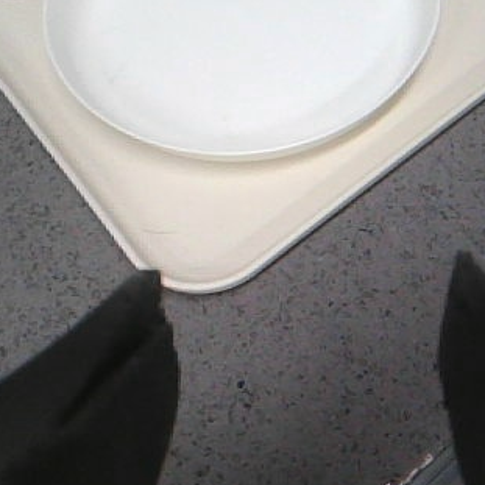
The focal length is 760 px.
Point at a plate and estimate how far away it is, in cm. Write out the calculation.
Pixel: (242, 8)
Endpoints: (44, 9), (438, 9)
Size in pixels = 438 − 44 = 394 px
Real size ≈ 18.3 cm
Distance = focal length × real size ÷ size in pixels = 760 × 18.3 ÷ 394 = 35.3 cm
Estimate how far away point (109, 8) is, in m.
0.376
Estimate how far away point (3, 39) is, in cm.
37.0
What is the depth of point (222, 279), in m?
0.297
